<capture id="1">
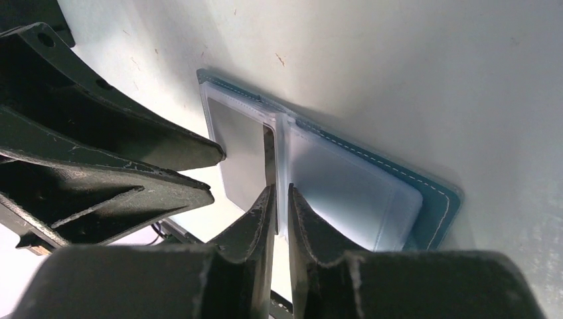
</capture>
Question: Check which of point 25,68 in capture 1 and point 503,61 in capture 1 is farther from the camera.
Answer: Point 25,68 in capture 1.

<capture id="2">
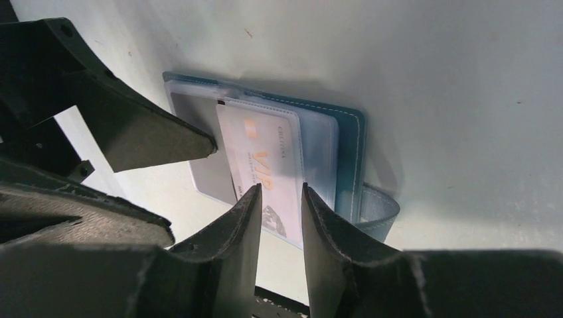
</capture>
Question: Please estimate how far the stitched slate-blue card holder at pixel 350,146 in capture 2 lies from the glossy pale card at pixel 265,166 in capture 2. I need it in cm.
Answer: 4.6 centimeters.

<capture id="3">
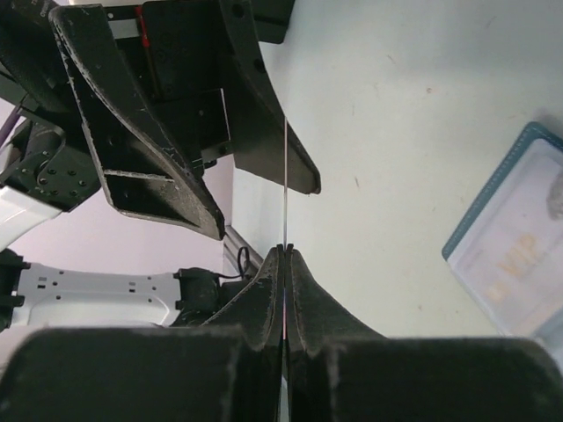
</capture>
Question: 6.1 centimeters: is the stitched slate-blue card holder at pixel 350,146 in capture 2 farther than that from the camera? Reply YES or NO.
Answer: YES.

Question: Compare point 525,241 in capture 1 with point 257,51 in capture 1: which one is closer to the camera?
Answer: Point 525,241 in capture 1.

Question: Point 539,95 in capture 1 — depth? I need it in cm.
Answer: 6.8 centimeters.

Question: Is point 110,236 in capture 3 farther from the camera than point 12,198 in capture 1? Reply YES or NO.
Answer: YES.

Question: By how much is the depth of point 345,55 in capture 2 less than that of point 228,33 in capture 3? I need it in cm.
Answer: 8.7 centimeters.

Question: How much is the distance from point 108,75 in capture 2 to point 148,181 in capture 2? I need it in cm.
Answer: 21.1 centimeters.

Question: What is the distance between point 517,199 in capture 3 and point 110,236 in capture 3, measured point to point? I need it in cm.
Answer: 79.5 centimeters.

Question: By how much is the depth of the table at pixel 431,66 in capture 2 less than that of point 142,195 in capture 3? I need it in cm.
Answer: 10.2 centimeters.

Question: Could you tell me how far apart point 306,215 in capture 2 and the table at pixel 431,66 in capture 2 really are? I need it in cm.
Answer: 7.4 centimeters.

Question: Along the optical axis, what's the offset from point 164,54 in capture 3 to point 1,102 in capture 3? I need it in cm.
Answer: 48.4 centimeters.

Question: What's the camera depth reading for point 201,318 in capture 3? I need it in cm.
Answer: 55.6 centimeters.

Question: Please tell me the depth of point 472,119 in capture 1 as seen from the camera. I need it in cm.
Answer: 8.1 centimeters.

